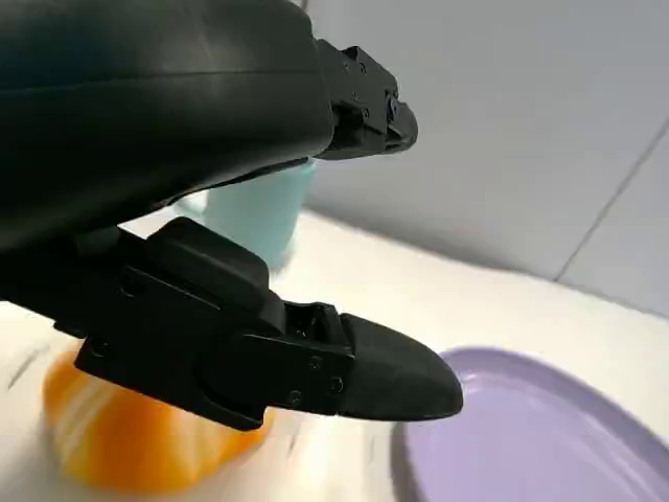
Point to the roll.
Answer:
(147, 440)

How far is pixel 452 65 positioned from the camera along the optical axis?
0.399m

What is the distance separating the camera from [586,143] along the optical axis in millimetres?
419

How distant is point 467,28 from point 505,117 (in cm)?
9.5

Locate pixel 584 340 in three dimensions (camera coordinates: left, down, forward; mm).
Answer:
(-232, 84, 387)

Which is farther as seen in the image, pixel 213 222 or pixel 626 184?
pixel 626 184

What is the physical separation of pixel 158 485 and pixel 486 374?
21.8 cm

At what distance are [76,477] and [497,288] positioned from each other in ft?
1.245

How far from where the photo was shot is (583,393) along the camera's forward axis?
0.293m

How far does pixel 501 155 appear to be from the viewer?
43.8 centimetres

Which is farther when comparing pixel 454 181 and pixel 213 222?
pixel 454 181

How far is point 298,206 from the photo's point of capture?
0.323m

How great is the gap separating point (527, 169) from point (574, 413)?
0.258 meters

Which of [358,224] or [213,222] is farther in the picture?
[358,224]

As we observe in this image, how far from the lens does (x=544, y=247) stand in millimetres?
478

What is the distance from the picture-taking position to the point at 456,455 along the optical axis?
22.9 centimetres

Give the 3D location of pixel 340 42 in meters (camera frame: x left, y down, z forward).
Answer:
(0.000, -0.202, 0.392)

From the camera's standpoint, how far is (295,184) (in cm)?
30.0
